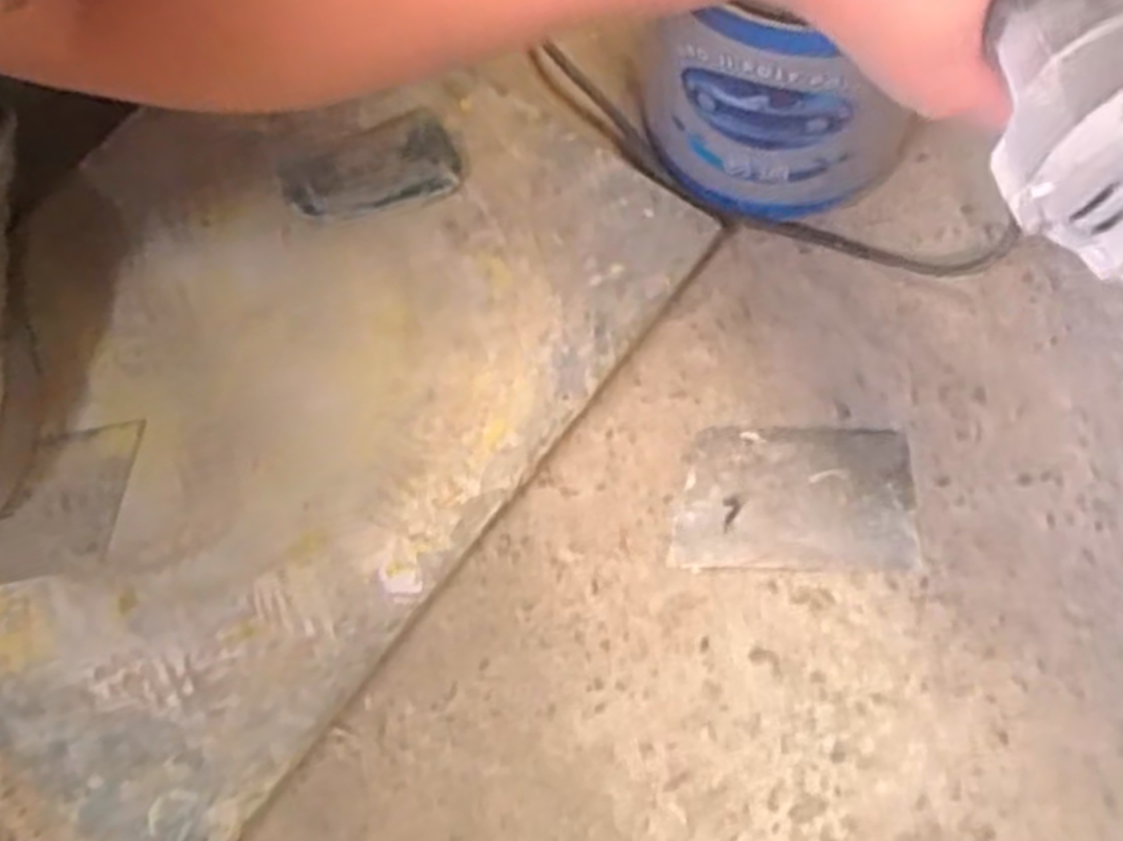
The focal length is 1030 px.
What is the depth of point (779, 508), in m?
0.55
